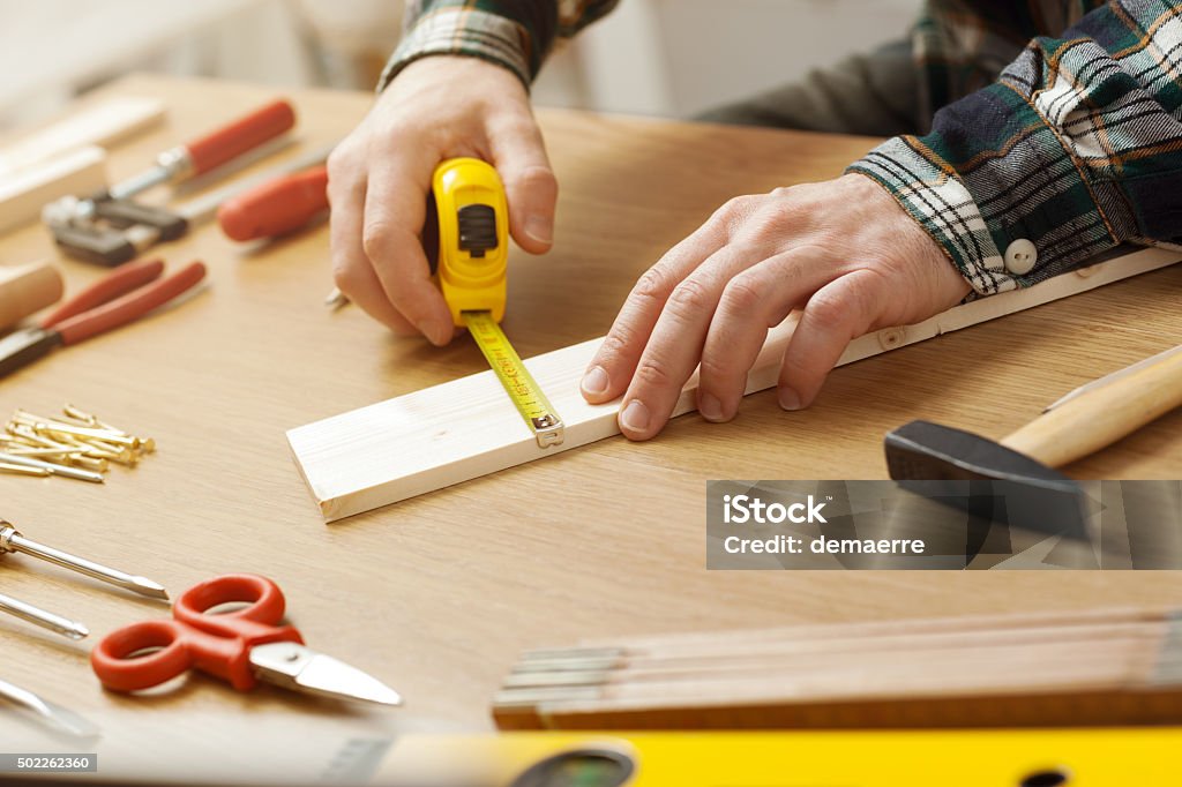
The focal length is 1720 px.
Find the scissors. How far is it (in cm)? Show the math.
Location: (230, 645)
Opposite edges: (106, 636), (397, 692)
Size in the image = sqrt((397 - 106)**2 + (692 - 636)**2) = 296 px
True size ~ 13.0 cm
Depth = focal length * true size / size in the image = 1720 * 13.0 / 296 = 75.5 cm
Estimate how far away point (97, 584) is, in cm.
82.7
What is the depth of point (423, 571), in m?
0.800
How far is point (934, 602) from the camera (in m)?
0.736
